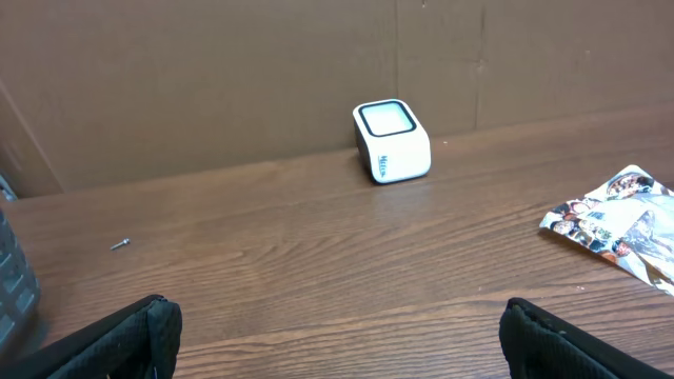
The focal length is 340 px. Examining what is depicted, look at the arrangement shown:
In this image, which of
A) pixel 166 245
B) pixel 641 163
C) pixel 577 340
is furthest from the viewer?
pixel 641 163

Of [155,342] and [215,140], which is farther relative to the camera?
[215,140]

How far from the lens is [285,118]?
0.611 meters

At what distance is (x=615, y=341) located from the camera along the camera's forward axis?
0.839 ft

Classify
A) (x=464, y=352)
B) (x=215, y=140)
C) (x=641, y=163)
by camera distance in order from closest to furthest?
(x=464, y=352)
(x=641, y=163)
(x=215, y=140)

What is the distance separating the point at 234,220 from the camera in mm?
464

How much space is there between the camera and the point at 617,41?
58.5 cm

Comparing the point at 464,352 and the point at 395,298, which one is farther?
the point at 395,298

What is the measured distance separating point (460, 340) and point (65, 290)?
416 mm

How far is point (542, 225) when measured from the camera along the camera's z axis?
0.360m

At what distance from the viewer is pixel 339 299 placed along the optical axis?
1.056 feet

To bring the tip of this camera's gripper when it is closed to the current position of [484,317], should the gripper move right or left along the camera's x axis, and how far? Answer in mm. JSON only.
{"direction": "right", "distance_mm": 124}

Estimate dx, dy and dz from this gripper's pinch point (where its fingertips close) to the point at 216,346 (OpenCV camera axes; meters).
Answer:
(-0.104, 0.101, 0.197)

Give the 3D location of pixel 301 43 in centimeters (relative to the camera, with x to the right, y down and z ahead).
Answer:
(-5.9, -23.7, 55.0)

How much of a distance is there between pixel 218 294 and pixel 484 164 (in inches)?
16.21

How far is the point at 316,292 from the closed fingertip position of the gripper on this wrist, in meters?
0.248

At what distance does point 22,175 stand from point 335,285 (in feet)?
2.206

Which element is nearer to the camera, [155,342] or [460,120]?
[155,342]

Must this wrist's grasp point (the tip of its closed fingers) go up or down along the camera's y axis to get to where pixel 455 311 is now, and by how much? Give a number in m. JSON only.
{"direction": "down", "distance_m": 0.071}

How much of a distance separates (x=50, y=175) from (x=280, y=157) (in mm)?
436

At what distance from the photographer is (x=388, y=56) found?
56.8cm

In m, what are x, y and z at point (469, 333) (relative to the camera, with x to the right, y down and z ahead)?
(0.106, 0.115, 0.276)

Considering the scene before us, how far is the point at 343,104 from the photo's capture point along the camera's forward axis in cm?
60.5

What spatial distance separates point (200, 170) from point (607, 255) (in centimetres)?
62.2

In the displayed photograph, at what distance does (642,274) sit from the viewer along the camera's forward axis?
0.986 feet

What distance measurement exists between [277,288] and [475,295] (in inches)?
7.42

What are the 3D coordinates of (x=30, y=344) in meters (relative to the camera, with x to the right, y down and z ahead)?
(-0.274, 0.137, 0.301)
